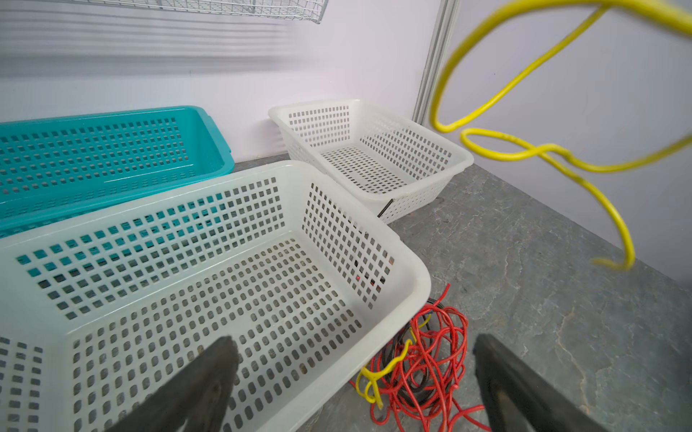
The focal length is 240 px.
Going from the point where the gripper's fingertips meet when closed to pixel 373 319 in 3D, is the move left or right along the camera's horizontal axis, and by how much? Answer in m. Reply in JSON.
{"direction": "right", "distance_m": 0.029}

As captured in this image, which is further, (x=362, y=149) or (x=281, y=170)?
(x=362, y=149)

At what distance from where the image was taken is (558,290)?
14.58 inches

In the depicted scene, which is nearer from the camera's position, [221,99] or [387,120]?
[221,99]

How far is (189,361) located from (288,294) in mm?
117

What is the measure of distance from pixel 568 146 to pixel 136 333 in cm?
79.9

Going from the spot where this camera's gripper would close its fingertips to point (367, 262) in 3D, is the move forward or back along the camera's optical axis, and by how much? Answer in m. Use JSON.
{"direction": "forward", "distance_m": 0.197}

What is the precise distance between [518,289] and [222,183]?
0.44 m

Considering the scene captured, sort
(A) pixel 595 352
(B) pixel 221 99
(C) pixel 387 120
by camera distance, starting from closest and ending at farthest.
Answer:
(A) pixel 595 352 < (B) pixel 221 99 < (C) pixel 387 120

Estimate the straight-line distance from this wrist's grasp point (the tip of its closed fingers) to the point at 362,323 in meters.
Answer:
0.22

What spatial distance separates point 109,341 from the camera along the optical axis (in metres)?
0.26

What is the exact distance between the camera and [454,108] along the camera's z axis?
723mm

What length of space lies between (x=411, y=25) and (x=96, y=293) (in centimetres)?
79.1

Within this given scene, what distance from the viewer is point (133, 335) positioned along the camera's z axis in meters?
0.26

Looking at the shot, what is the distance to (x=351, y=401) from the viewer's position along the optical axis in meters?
0.24

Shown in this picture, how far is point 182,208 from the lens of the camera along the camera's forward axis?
0.29 m

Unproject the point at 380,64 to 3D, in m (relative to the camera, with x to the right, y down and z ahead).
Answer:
(0.082, -0.373, 0.656)

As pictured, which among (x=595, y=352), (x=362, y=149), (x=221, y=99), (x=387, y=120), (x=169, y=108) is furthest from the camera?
(x=362, y=149)

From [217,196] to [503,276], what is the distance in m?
0.43

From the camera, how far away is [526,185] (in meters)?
0.62

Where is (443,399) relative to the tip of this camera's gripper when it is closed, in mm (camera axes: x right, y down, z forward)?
(86, 109, 129)

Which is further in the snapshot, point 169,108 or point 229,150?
point 169,108

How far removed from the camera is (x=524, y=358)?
290 mm

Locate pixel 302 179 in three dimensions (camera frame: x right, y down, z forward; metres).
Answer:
(-0.069, -0.046, 0.355)

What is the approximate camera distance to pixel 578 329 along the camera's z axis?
1.066 ft

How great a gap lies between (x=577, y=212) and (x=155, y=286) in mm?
793

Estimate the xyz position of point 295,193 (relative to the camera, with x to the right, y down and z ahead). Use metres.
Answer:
(-0.082, -0.028, 0.367)
